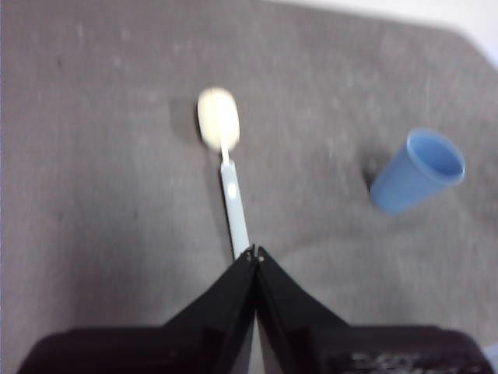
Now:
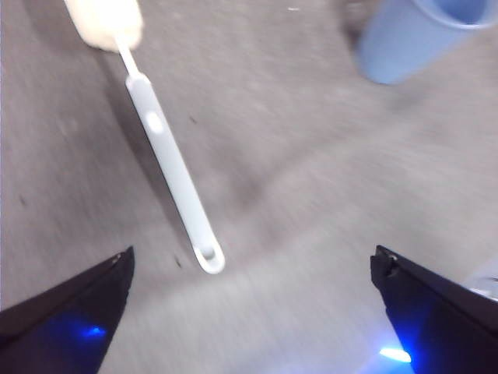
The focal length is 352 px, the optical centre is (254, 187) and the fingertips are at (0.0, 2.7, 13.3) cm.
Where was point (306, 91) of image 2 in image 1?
[333, 202]
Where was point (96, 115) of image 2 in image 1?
[194, 180]
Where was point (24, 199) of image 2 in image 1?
[137, 213]
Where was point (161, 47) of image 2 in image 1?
[244, 155]
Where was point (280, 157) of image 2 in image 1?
[307, 236]
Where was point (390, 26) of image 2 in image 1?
[394, 174]
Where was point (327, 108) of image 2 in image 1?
[344, 216]
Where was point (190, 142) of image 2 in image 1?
[250, 210]
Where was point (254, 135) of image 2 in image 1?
[292, 218]
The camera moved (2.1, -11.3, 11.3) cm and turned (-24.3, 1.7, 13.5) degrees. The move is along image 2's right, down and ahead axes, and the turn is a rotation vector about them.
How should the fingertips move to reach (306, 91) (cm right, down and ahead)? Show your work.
In image 1: (333, 202)
Lens distortion: small
With the camera's turn undone = (333, 202) rotated by (24.3, -1.7, -13.5) degrees = (311, 28)
Shift in y = 28 − 91 = -63 px
Pixels from centre = 28 − 187 = -159 px
Depth = (focal length × move down − pixels from centre × move ahead) / shift = (352 × (-11.3) − (-159) × 11.3) / (-63) = (-3977.6 − (-1796.7)) / (-63) = -2180.9 / (-63) = 34.6 cm
Right of the camera = (x − centre x) × depth / focal length = (306 − 254) × 34.6 / 352 = 5.1 cm
Down from the camera = (y − centre y) × depth / focal length = (91 − 187) × 34.6 / 352 = -9.4 cm
Offset = (right, down, depth) − fingertips = (5.1, -9.4, 34.6) − (0.0, 2.7, 13.3) = (5.1, -12.1, 21.3) cm
Between the fingers? no
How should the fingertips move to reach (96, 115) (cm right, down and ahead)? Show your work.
In image 1: (194, 180)
Lens distortion: small
With the camera's turn undone = (194, 180) rotated by (24.3, -1.7, -13.5) degrees = (158, 39)
Shift in y = 39 − 115 = -76 px
Pixels from centre = 39 − 187 = -148 px
Depth = (focal length × move down − pixels from centre × move ahead) / shift = (352 × (-11.3) − (-148) × 11.3) / (-76) = (-3977.6 − (-1672.4)) / (-76) = -2305.2 / (-76) = 30.3 cm
Right of the camera = (x − centre x) × depth / focal length = (96 − 254) × 30.3 / 352 = -13.6 cm
Down from the camera = (y − centre y) × depth / focal length = (115 − 187) × 30.3 / 352 = -6.2 cm
Offset = (right, down, depth) − fingertips = (-13.6, -6.2, 30.3) − (0.0, 2.7, 13.3) = (-13.6, -8.9, 17.0) cm
Between the fingers? no
